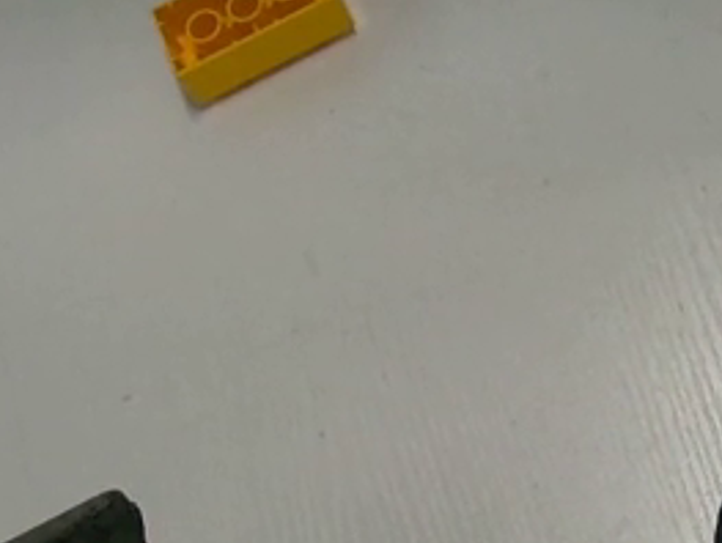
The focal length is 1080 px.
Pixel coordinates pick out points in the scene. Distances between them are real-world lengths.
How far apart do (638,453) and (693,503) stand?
0.022m

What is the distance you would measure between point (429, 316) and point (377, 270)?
0.084 feet

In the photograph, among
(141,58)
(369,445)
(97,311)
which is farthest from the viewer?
(141,58)

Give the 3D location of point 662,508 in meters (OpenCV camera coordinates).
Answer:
(0.090, 0.070, 0.308)

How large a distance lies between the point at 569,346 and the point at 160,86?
0.187 meters

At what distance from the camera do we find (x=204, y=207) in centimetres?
39.4

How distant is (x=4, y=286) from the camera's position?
40.8cm

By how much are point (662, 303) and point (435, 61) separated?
0.397 feet

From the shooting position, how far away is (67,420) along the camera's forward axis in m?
0.380

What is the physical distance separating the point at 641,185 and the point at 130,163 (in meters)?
0.186

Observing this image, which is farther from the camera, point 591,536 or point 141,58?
point 141,58

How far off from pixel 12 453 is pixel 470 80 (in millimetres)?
205

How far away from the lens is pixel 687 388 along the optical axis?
31.9 cm

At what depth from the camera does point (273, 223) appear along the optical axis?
384 millimetres

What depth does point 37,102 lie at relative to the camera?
1.426 ft

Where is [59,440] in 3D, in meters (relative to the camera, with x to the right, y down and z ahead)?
(-0.103, 0.059, 0.378)

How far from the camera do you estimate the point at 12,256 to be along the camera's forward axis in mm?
412

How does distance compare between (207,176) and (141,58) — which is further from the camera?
(141,58)

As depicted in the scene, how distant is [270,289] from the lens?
37.4cm

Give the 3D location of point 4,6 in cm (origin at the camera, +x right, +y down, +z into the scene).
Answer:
(-14.0, -10.3, 45.7)

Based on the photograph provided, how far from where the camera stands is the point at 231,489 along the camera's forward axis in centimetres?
35.2

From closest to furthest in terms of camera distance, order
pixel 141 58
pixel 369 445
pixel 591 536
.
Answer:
pixel 591 536, pixel 369 445, pixel 141 58
